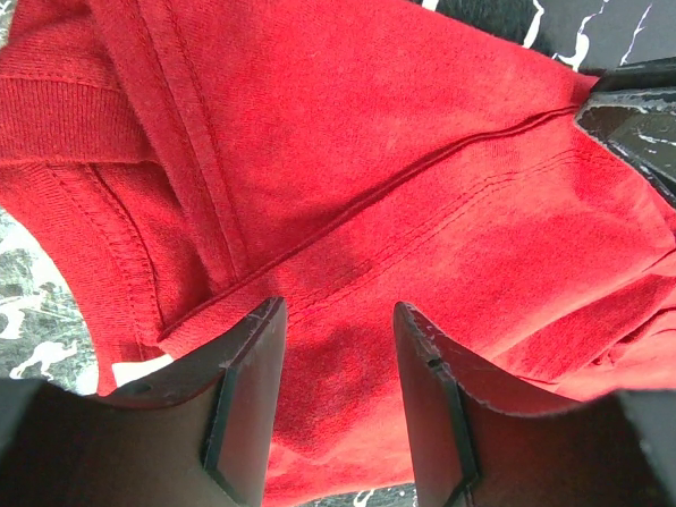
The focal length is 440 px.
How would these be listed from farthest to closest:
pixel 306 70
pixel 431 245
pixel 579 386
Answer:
pixel 579 386 → pixel 431 245 → pixel 306 70

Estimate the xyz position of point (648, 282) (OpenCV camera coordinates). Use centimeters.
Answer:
(17.2, 1.6, 23.9)

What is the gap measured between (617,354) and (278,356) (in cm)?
22.2

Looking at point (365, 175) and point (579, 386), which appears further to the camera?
point (579, 386)

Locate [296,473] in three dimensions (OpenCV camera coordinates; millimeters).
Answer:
(-21, 113, 226)

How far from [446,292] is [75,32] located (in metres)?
0.146

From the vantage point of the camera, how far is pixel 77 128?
0.109 m

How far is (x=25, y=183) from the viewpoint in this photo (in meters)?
0.117

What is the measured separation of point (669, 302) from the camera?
276mm

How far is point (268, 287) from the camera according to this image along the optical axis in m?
0.153

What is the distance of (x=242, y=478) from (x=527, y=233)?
0.149m

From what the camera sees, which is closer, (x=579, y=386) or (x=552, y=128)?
(x=552, y=128)

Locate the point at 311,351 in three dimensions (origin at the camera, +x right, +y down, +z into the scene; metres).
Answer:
(-0.010, 0.036, 0.165)

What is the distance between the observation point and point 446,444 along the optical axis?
0.078 metres

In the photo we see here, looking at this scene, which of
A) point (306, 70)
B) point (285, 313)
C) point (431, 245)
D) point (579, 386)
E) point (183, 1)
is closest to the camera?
point (183, 1)

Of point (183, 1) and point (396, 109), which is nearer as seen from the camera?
point (183, 1)

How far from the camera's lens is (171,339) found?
0.149 meters

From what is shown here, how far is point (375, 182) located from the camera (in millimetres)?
154

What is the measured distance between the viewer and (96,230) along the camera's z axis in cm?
13.2

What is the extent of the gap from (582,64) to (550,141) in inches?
1.34

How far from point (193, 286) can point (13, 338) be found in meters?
0.061

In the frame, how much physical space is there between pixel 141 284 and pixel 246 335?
5.6 cm

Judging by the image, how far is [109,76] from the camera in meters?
0.107
